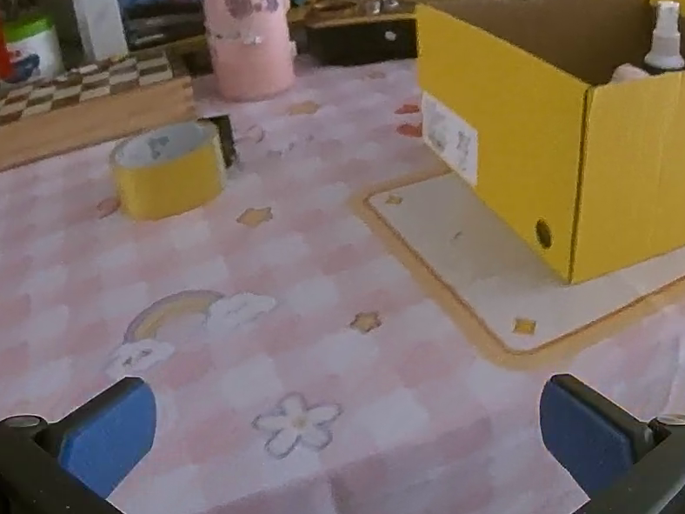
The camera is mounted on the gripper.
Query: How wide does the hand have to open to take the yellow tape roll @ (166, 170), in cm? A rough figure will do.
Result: 8
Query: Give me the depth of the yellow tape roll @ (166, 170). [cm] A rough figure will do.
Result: 45
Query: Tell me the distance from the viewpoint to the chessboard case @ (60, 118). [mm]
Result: 582
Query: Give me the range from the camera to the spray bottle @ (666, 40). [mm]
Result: 441
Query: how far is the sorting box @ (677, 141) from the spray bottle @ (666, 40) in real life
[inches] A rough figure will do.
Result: 6
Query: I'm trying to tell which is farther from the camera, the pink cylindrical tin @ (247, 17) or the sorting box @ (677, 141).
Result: pink cylindrical tin
